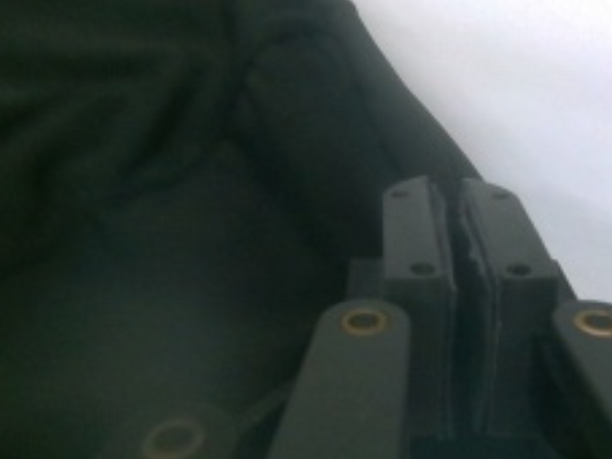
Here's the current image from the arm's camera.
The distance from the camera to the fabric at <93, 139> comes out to 18.4 cm.
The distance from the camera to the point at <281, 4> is 19.0 cm.
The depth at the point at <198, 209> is 17.1 cm.
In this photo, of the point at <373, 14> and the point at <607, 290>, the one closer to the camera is the point at <607, 290>.
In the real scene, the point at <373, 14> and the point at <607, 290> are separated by 11.5 cm, point to point.
